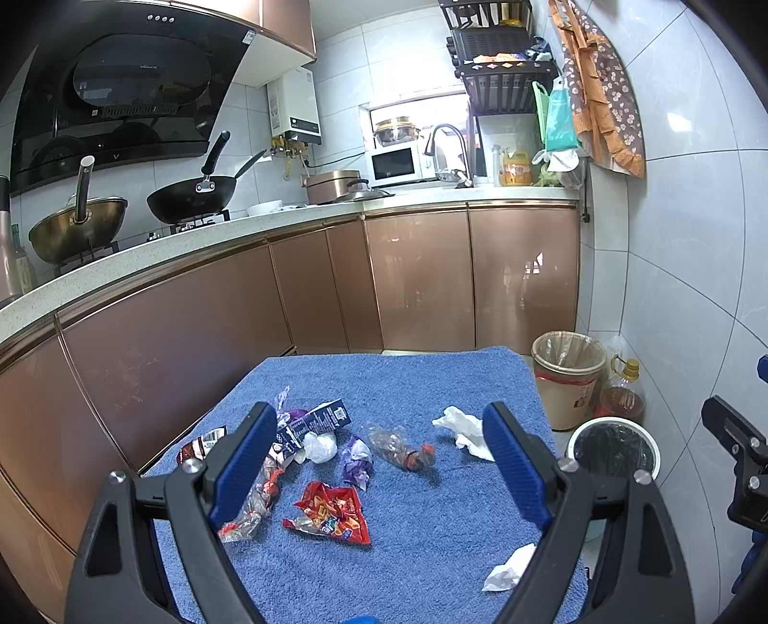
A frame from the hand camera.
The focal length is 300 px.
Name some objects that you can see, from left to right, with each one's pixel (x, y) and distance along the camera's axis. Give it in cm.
black frying pan: [188, 200], 66.6 cm
clear plastic wrapper: [262, 495], 28.9 cm
white crumpled tissue: [317, 449], 32.0 cm
red snack wrapper: [336, 513], 24.3 cm
purple plastic wrapper: [356, 456], 33.0 cm
clear plastic wrapper: [392, 445], 35.1 cm
white microwave: [406, 162], 152.9 cm
white crumpled tissue: [467, 428], 34.0 cm
plastic oil bottle: [516, 164], 128.0 cm
beige trash bin: [568, 366], 91.7 cm

